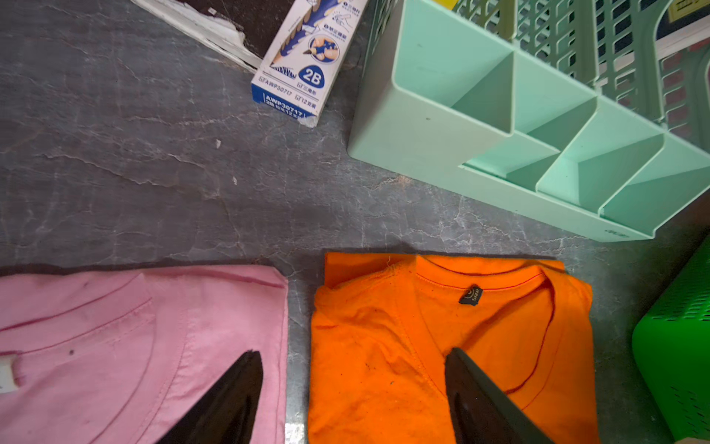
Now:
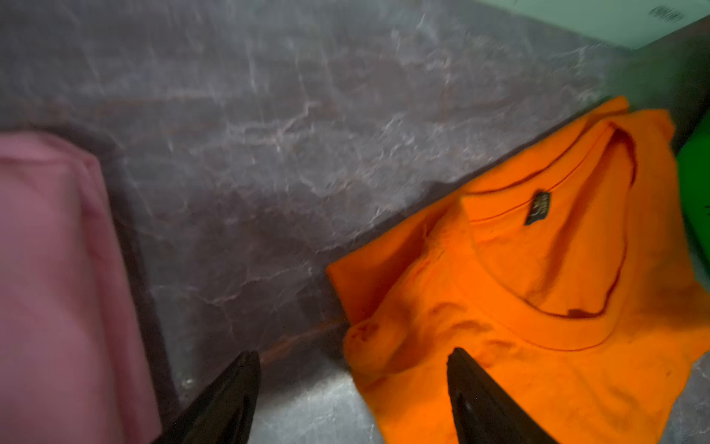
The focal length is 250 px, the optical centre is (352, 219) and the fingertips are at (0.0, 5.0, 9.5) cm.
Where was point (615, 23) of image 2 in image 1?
[583, 229]
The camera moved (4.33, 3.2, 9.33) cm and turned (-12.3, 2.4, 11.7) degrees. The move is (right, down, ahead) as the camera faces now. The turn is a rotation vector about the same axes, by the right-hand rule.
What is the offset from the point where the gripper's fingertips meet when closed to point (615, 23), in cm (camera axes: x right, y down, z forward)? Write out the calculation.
In image 1: (583, 229)
Lens distortion: small, but non-square pixels can throw off triangulation
Depth by eye ≈ 17.4 cm
Right of the camera ≈ 18.5 cm
Down from the camera ≈ -12.9 cm
From the fingertips = (right, down, depth) - fingertips = (18.5, -12.9, 17.4) - (0.0, 5.0, 9.5) = (18.5, -17.9, 7.9) cm
Between the fingers? no
